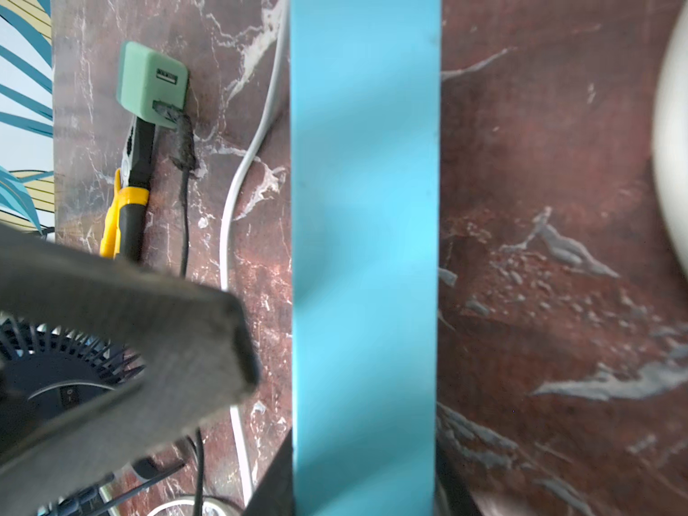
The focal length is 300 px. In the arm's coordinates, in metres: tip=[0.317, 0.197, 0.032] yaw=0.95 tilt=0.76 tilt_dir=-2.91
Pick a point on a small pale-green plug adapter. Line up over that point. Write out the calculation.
Small pale-green plug adapter: pixel (152, 84)
Spot straight below the gripper: (362, 439)
Offset right in the picture ≈ -0.166 m
Offset up in the picture ≈ 0.158 m
Picture right, in the arm's axes = (cos(yaw), sin(yaw)) = (cos(0.95), sin(0.95)) = (0.582, 0.813)
Picture up, in the arm's axes = (-sin(yaw), cos(yaw)) = (-0.813, 0.582)
Move = offset right · picture right + offset up · picture up = -0.166 · (0.582, 0.813) + 0.158 · (-0.813, 0.582) = (-0.225, -0.043) m
Target = tip + move = (0.317, 0.197) + (-0.225, -0.043) = (0.092, 0.154) m
Length of the move = √((-0.225)² + (-0.043)²) = 0.229 m
Lined up to begin with (within 0.02 m)? 0.229 ≥ 0.02, so no
